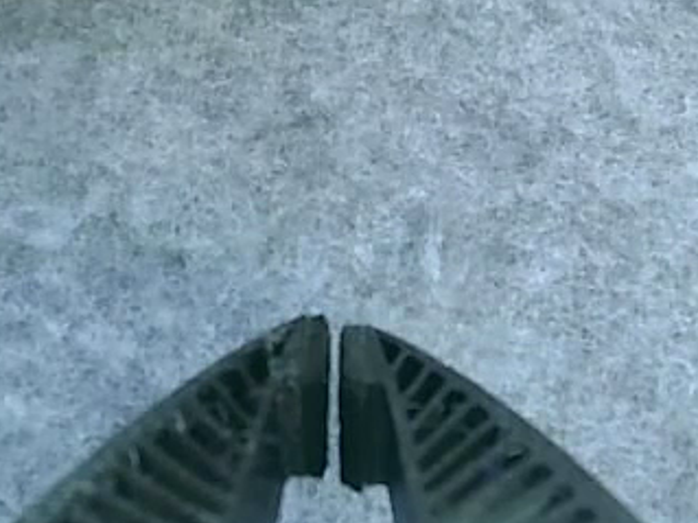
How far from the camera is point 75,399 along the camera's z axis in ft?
0.532

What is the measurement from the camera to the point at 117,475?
102 millimetres

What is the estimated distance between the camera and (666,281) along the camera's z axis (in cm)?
16.4

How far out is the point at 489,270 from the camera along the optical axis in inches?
6.50

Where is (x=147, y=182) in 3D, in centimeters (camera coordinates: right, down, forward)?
(-3.4, -1.3, 16.9)

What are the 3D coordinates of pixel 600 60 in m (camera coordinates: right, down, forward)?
(0.045, -0.036, 0.173)

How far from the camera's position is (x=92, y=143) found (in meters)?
0.171

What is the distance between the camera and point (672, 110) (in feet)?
0.560

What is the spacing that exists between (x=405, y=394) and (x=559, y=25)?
8.9cm

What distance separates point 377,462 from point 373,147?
0.223ft

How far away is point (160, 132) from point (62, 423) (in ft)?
0.161

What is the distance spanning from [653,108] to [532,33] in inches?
1.00

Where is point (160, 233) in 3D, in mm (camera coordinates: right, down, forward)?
(-31, -5, 167)

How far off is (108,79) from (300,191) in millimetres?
39

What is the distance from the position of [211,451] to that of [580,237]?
83 millimetres

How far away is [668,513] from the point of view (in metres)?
0.157

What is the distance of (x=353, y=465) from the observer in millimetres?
121

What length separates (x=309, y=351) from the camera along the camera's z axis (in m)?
0.123
